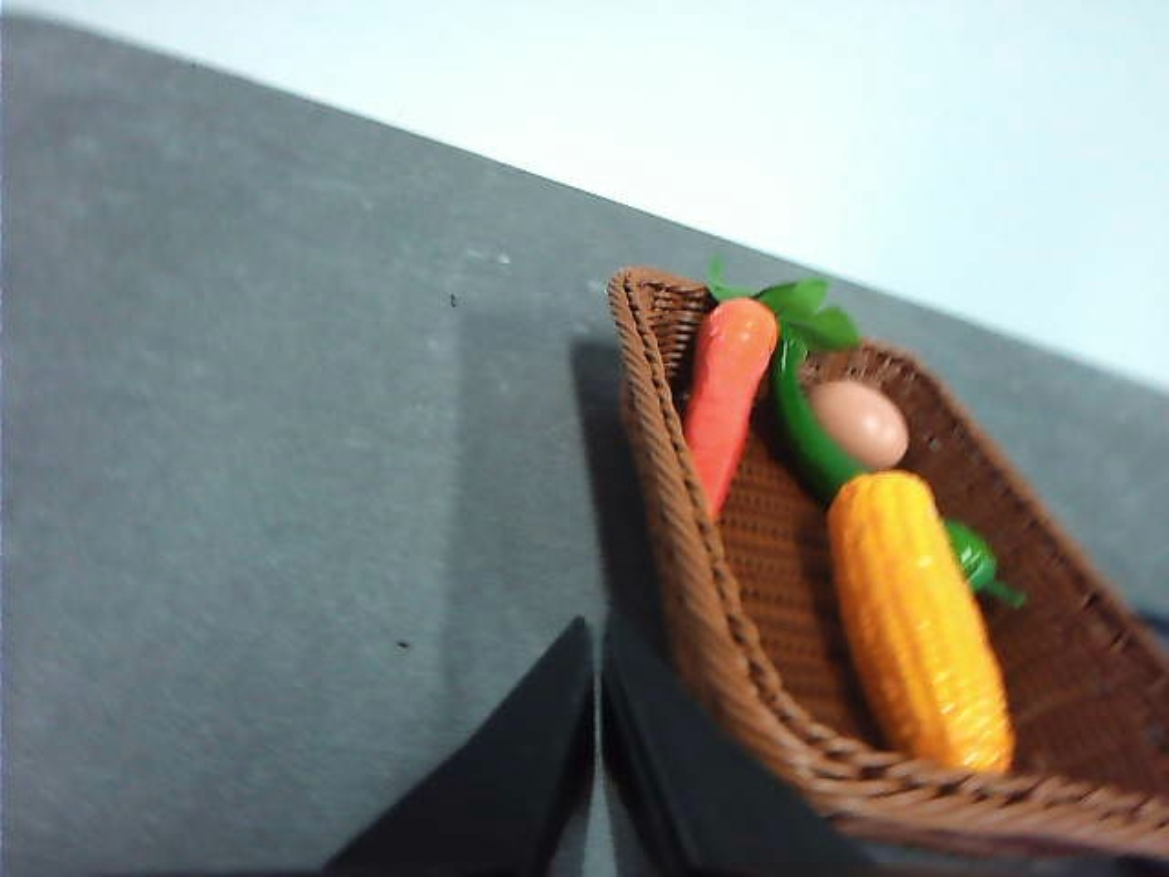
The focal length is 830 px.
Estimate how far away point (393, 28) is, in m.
0.639
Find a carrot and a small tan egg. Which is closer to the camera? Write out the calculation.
Carrot: pixel (726, 388), depth ≈ 38.4 cm
Small tan egg: pixel (857, 421), depth ≈ 42.8 cm
Depths: 38.4 < 42.8
Closer to the camera: carrot
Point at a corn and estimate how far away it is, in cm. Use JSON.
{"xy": [917, 620], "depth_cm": 28.5}
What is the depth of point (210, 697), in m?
0.229
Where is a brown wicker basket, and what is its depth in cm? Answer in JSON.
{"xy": [680, 550], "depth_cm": 25.4}
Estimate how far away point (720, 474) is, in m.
0.350
